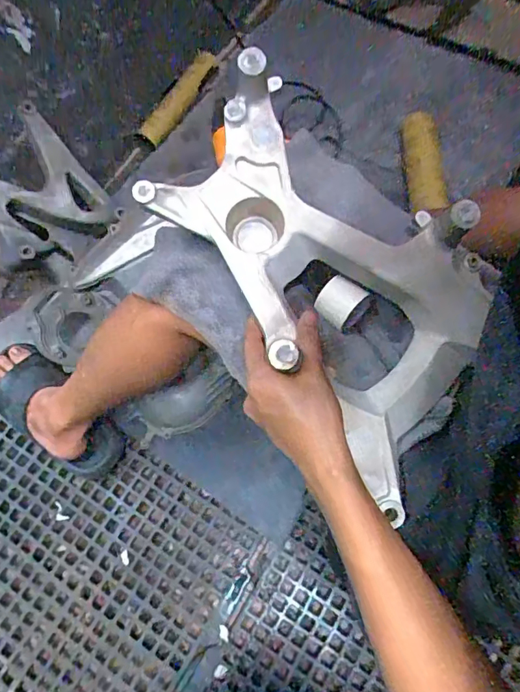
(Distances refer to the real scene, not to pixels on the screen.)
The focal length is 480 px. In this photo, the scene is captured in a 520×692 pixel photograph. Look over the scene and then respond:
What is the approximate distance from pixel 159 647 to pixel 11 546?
0.946 feet

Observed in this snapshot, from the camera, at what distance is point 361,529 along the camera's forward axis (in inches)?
13.92

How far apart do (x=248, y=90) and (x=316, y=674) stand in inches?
29.52

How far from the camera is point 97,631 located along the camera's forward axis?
2.407 ft

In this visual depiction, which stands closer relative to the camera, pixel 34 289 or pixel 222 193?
pixel 222 193

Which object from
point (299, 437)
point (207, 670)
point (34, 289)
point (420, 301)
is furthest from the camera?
point (34, 289)

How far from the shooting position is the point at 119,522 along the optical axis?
0.792 metres

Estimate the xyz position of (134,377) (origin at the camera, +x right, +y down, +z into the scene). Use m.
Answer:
(-0.154, 0.039, 0.598)

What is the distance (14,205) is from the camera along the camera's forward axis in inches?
30.51

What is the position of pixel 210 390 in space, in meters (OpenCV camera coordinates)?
(-0.081, 0.074, 0.803)

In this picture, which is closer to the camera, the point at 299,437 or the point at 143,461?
the point at 299,437

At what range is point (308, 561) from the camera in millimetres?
750

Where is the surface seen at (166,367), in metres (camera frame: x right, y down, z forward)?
(-0.114, 0.027, 0.591)

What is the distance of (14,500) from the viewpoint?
0.806 meters

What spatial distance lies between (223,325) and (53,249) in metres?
0.469

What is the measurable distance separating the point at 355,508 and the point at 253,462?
457mm

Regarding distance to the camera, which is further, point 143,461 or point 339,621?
point 143,461

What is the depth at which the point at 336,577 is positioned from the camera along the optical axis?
29.09 inches

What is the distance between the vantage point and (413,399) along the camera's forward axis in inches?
17.05

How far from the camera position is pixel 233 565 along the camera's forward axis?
0.758 meters

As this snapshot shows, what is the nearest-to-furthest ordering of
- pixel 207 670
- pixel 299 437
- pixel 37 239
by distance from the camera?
pixel 299 437 < pixel 207 670 < pixel 37 239

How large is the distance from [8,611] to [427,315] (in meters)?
0.759

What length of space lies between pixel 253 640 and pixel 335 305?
54.1 centimetres
